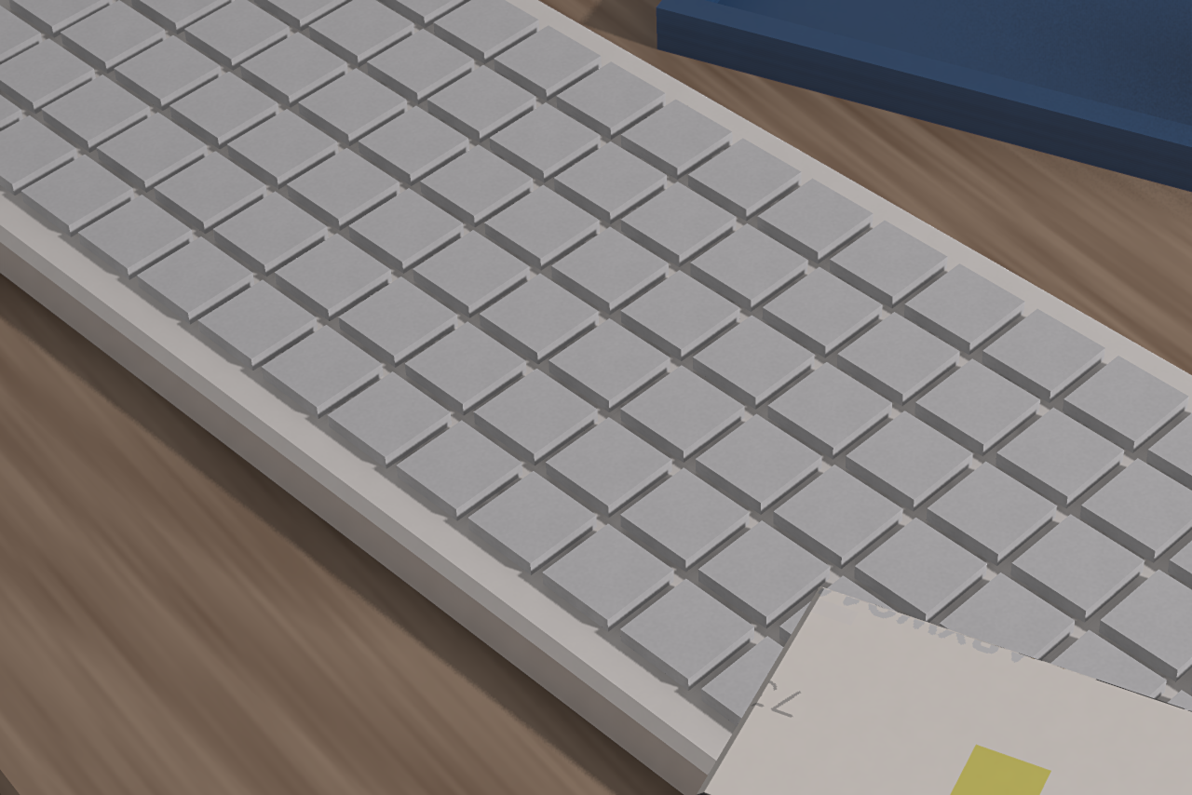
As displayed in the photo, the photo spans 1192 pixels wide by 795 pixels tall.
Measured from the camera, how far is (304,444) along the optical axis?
509mm

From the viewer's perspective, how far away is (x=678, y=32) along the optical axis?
24.01 inches

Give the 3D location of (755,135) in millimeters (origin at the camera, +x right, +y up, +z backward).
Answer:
(33, 54, -570)

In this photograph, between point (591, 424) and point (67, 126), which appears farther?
point (67, 126)

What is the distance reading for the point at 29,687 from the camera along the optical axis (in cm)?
48.8

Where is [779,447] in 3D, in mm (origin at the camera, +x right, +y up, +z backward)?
(33, -9, -500)

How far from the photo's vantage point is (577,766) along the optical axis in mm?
471

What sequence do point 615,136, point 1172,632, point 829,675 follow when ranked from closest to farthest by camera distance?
point 829,675 → point 1172,632 → point 615,136

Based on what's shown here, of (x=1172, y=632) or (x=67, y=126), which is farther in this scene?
(x=67, y=126)

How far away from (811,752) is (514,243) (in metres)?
0.30

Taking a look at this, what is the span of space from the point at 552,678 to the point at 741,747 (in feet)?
0.72

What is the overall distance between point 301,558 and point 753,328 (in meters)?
0.10

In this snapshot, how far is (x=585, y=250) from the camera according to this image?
541 mm

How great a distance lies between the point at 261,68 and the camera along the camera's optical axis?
1.929ft

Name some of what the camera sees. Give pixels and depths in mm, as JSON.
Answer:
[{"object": "keyboard", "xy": [589, 348], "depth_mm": 521}]

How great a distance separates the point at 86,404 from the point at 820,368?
14.3cm

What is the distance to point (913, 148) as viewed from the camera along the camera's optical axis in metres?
0.59

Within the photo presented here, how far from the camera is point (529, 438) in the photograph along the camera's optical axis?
1.654 feet
